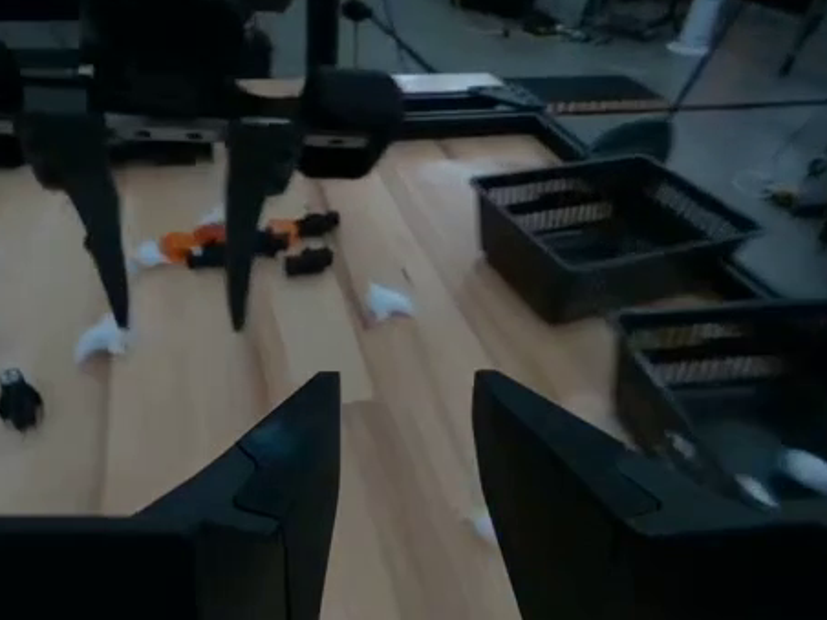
My fingers vs the black trinket at pixel (19, 397): how far apart, left to right? I need it in centimeters. Round it. Positive means right.
=> -17
Please report the up or down distance, in the wrist camera image, between the gripper's pointing line and the black trinket at pixel (19, 397). I need it in centimeters. Round it. Use signs: + is down.
=> +9
